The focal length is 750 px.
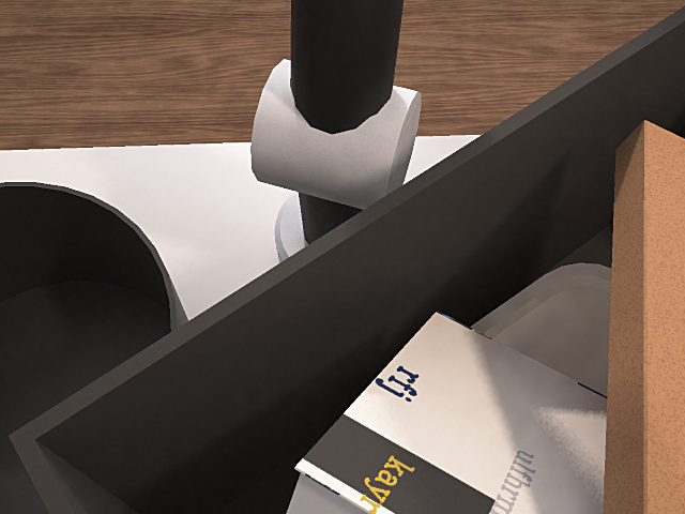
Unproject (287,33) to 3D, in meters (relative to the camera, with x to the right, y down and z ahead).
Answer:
(-0.138, -0.561, 1.887)

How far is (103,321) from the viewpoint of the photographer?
1.671 ft

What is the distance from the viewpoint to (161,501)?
37.2 cm

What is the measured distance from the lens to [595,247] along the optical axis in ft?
1.732

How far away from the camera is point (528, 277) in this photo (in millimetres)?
501

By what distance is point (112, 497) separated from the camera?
1.061 feet

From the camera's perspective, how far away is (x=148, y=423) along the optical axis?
297mm

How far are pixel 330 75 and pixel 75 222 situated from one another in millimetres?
193

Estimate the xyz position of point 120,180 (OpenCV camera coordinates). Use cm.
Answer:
(-16.7, -5.8, 57.0)

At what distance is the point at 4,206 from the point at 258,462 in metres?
0.210

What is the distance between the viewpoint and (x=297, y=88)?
0.382 metres

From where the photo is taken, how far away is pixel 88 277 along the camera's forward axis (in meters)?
0.520

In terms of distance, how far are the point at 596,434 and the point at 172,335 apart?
176 mm

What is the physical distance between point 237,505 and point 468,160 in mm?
264

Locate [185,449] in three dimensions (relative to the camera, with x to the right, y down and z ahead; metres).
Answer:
(-0.071, 0.087, 0.341)

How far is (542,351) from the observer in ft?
1.325

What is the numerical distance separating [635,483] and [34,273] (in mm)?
412
